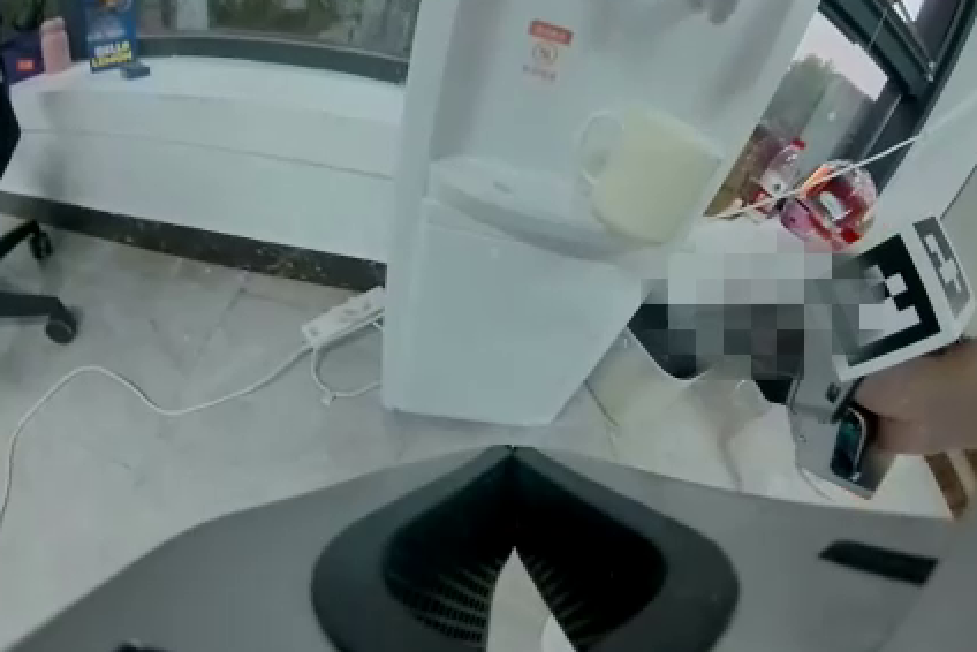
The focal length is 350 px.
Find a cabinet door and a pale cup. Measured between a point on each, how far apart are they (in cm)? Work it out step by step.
Cabinet door: pixel (480, 321), depth ~ 42.7 cm
Pale cup: pixel (648, 171), depth ~ 24.9 cm
Difference across the image ~ 19.7 cm
Depth difference = 42.7 - 24.9 = 17.8 cm
Distance = sqrt(difference across the image**2 + depth difference**2) = sqrt(19.7**2 + 17.8**2) = 26.6 cm
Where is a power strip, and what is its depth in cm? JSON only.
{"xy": [344, 312], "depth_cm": 65.7}
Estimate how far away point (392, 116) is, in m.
0.550
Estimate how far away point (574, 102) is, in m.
0.279
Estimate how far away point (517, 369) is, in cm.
50.9
